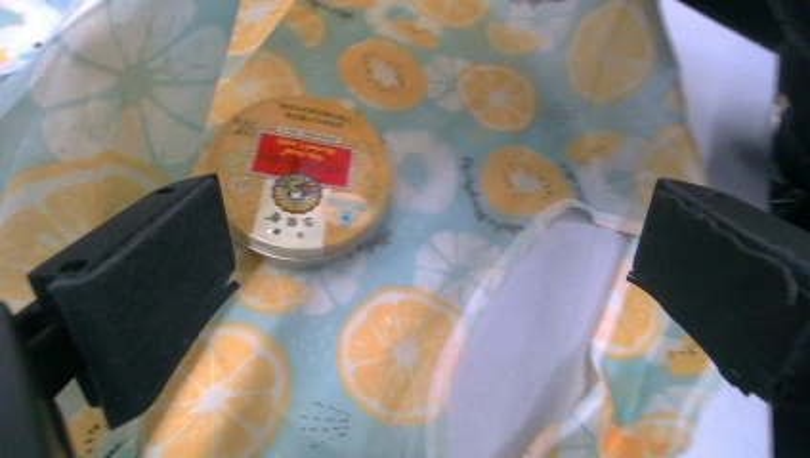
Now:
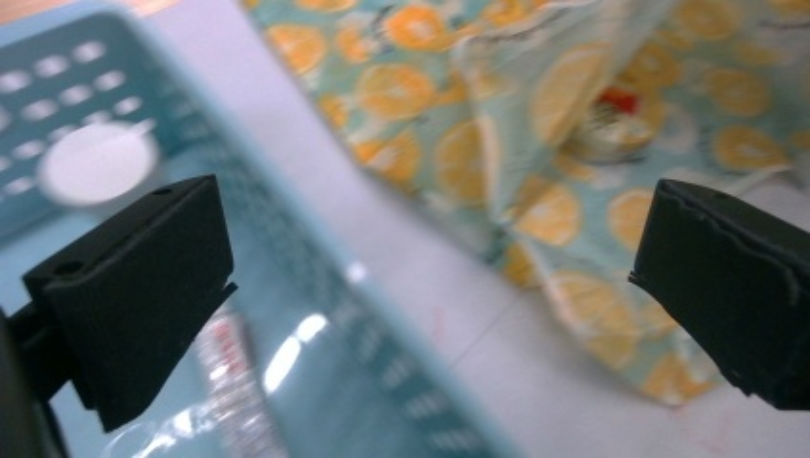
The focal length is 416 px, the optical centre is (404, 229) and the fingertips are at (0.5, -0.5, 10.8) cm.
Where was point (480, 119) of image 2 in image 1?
out of view
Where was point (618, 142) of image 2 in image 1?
[320, 244]
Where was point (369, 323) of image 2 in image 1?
out of view
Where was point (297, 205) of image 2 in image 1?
out of view
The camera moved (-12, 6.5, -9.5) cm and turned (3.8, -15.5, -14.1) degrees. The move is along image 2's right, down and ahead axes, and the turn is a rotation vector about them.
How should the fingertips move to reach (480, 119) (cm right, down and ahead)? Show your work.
Same point in image 1: out of view, so can't triangulate
Depth ~ 20.3 cm
Right of the camera = (x - centre x) * depth / focal length = (480 - 404) * 20.3 / 416 = 3.7 cm
Down from the camera = (y - centre y) * depth / focal length = (119 - 229) * 20.3 / 416 = -5.4 cm
From the fingertips = (right, down, depth) - fingertips = (3.7, -5.4, 20.3) - (0.5, -0.5, 10.8) = (3.2, -4.9, 9.5) cm
Would the fingertips close on that exact spot? no
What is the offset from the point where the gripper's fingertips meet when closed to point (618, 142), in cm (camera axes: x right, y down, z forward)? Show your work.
Same point in image 1: (320, 244)
Lens distortion: small
With the camera's turn undone = (320, 244) rotated by (-3.8, 15.5, 14.1) degrees = (428, 264)
Parallax in x = 428 - 618 = -190 px
Pixels from centre = 428 - 404 = 24 px
Depth = (focal length * move right - pixels from centre * move ahead) / parallax = (416 * (-12) - 24 * (-9.5)) / (-190) = (-4992 - (-228)) / (-190) = -4764 / (-190) = 25.1 cm
Right of the camera = (x - centre x) * depth / focal length = (618 - 404) * 25.1 / 416 = 12.9 cm
Down from the camera = (y - centre y) * depth / focal length = (142 - 229) * 25.1 / 416 = -5.2 cm
From the fingertips = (right, down, depth) - fingertips = (12.9, -5.2, 25.1) - (0.5, -0.5, 10.8) = (12.4, -4.7, 14.3) cm
Would the fingertips close on that exact spot? no
